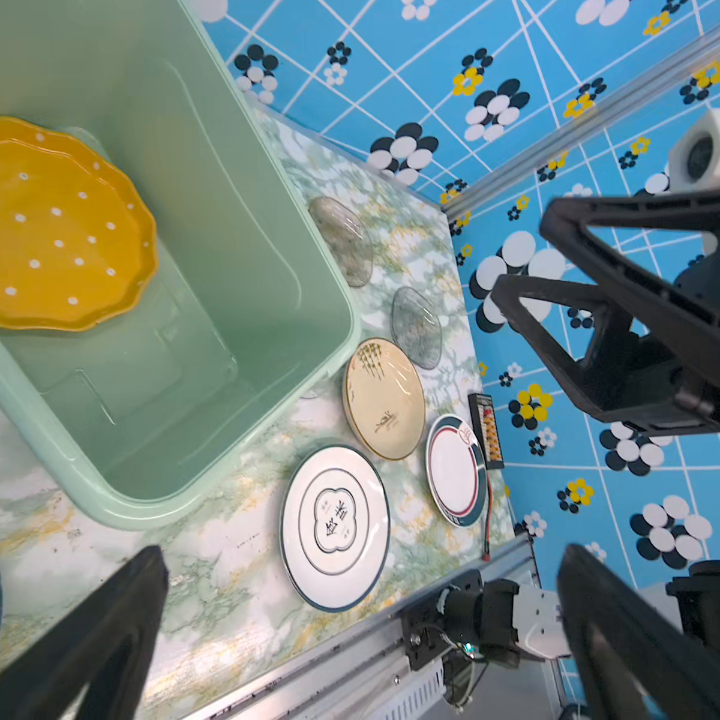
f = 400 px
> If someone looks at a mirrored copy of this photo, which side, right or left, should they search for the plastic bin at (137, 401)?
right
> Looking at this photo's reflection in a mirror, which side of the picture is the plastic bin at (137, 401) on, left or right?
right
